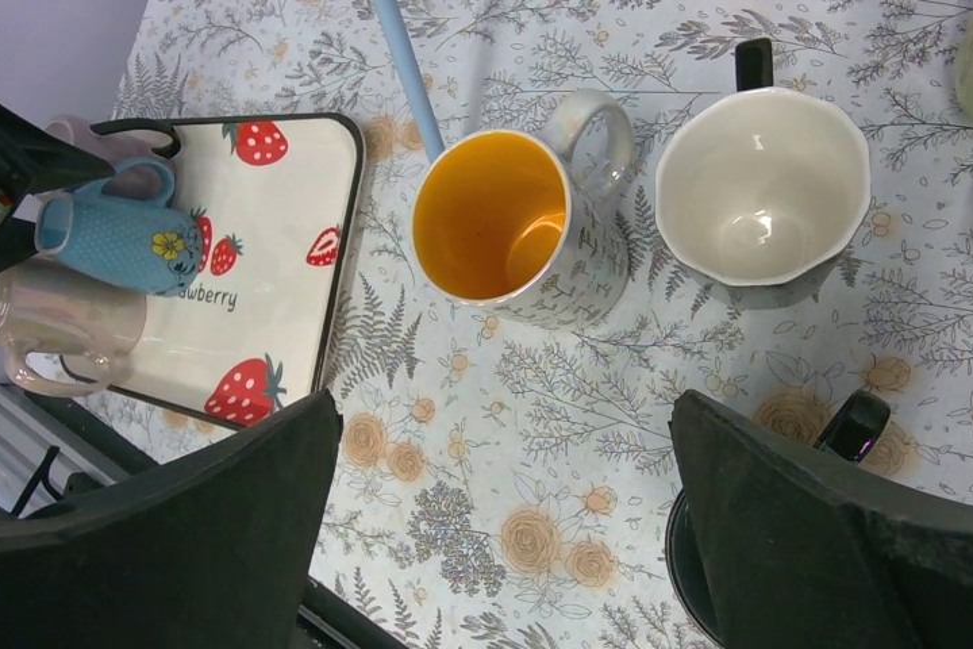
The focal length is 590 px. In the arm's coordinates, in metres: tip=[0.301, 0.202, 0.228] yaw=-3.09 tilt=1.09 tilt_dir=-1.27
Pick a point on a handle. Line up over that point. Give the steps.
Handle: at (587, 104)
Where the gripper would land: (667, 415)
Gap right in the picture ≈ -0.010 m
Gap up in the picture ≈ 0.147 m
Picture right, in the arm's axes = (cos(yaw), sin(yaw)) = (cos(-3.09), sin(-3.09)) = (-0.999, -0.052)
Picture up, in the arm's axes = (-sin(yaw), cos(yaw)) = (0.052, -0.999)
Move = gap right × picture right + gap up × picture up = -0.010 × (-0.999, -0.052) + 0.147 × (0.052, -0.999) = (0.018, -0.146) m
Goal = tip + move = (0.301, 0.202) + (0.018, -0.146) = (0.319, 0.056) m
Length of the move = √(0.018² + (-0.146)²) = 0.147 m
Lined up before moving (within 0.02 m)? 0.147 ≥ 0.02, so no
